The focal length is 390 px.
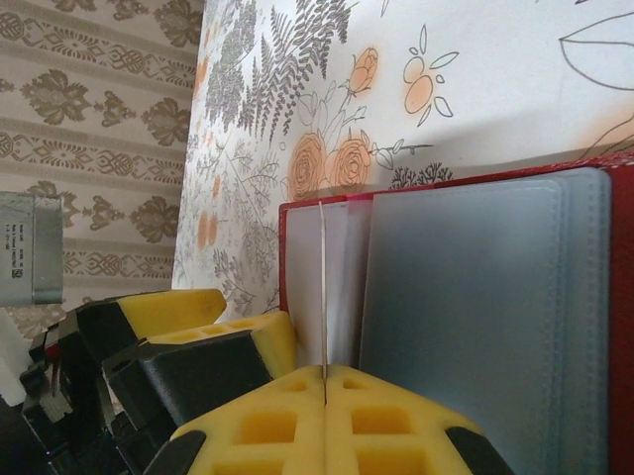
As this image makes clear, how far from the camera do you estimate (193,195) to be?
0.435 m

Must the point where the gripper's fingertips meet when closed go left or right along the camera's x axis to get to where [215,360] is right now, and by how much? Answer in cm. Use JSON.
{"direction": "left", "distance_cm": 3.7}

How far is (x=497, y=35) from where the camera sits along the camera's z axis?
0.332 feet

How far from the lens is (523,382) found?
78 millimetres

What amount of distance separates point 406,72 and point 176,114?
0.504m

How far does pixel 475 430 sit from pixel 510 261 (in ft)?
0.117

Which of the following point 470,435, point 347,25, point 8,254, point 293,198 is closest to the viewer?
point 470,435

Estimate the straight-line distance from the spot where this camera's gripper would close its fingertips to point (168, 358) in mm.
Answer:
58

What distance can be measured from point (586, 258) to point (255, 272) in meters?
0.196

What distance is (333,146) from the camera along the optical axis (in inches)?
6.75

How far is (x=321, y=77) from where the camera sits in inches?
7.37

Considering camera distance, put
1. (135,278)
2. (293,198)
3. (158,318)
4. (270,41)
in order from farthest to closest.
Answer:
(135,278)
(270,41)
(158,318)
(293,198)

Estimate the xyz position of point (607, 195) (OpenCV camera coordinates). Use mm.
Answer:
(51, -7, 68)

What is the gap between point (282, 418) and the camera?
0.071 meters

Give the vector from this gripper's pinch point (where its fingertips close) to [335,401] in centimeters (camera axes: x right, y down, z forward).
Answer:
(0.2, -0.5, -2.1)

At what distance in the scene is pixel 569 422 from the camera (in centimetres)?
7.0

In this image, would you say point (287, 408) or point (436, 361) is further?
point (436, 361)

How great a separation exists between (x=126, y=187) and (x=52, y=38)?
0.655 feet

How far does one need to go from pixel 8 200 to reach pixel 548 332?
0.171 metres

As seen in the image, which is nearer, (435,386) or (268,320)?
(435,386)

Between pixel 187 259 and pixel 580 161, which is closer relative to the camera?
pixel 580 161

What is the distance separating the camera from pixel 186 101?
0.563 meters

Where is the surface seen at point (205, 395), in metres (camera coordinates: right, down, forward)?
(-0.038, 0.053, 0.129)

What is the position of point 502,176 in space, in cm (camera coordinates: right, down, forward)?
(4.4, -1.4, 9.2)

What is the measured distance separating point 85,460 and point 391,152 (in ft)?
0.484

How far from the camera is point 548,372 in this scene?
74mm

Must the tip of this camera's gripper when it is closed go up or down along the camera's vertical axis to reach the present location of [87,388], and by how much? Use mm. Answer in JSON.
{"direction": "down", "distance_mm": 29}
